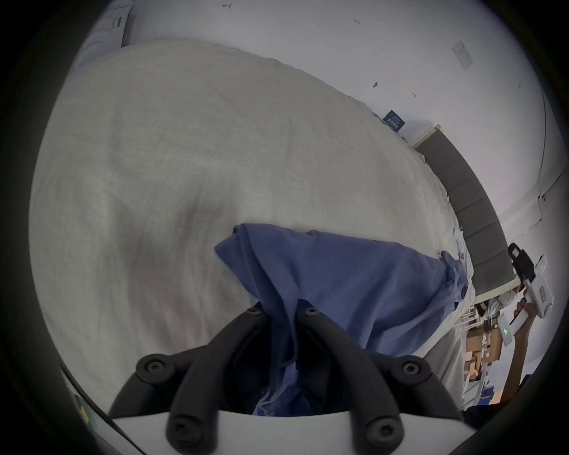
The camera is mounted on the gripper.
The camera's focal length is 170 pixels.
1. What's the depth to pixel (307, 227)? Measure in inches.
About 6.3 inches from the camera.
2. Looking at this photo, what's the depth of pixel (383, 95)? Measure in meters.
0.739 meters, roughly.
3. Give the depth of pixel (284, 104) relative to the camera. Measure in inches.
Approximately 10.0 inches.
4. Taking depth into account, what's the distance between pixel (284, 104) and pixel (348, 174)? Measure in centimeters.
Just about 17.6 centimeters.
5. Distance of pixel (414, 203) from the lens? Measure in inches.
Approximately 14.0 inches.
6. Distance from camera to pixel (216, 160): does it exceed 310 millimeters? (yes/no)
No.
